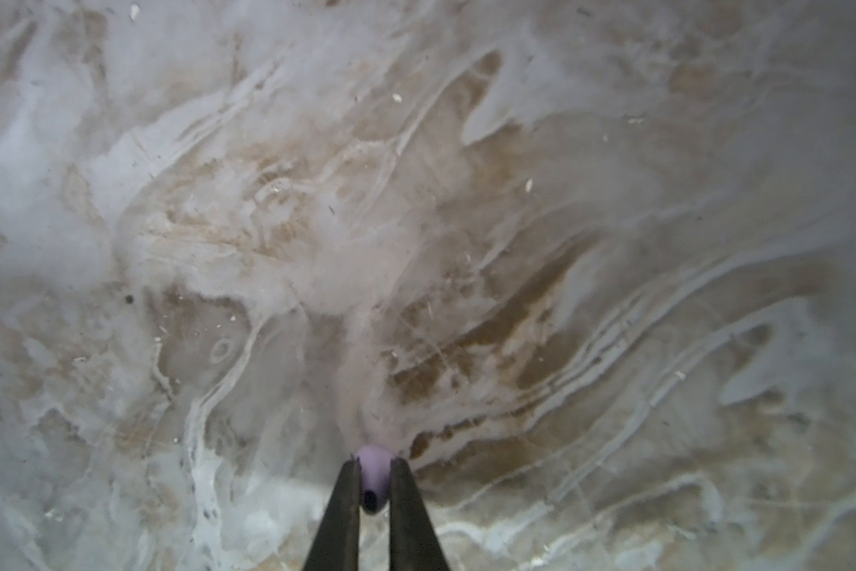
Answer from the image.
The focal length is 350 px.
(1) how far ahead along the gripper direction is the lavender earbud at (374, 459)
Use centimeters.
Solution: 1.1 cm.
